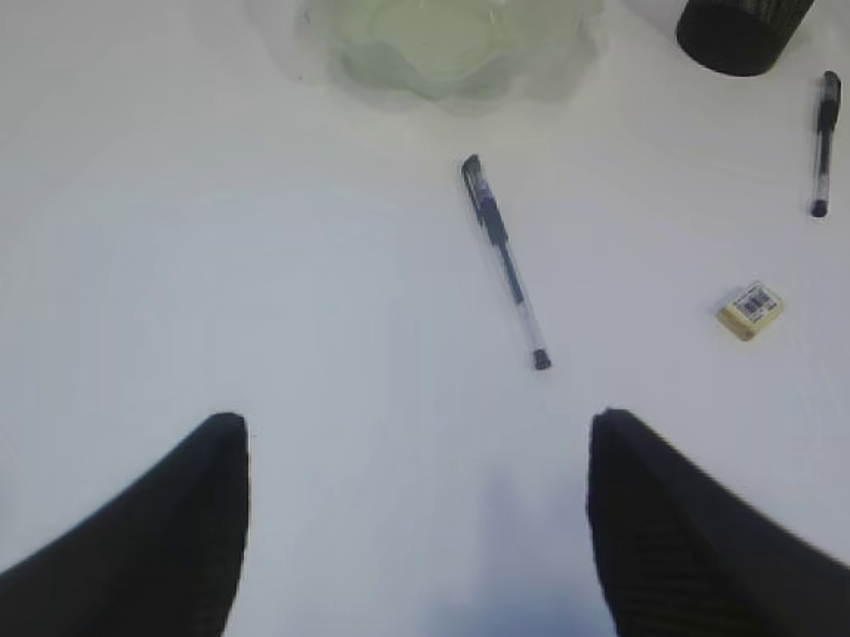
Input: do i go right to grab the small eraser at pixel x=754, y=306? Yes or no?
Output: yes
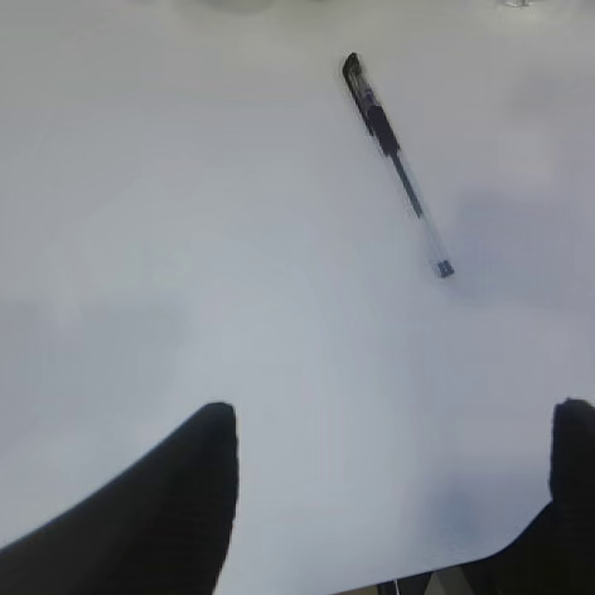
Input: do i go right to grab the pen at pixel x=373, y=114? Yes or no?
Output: no
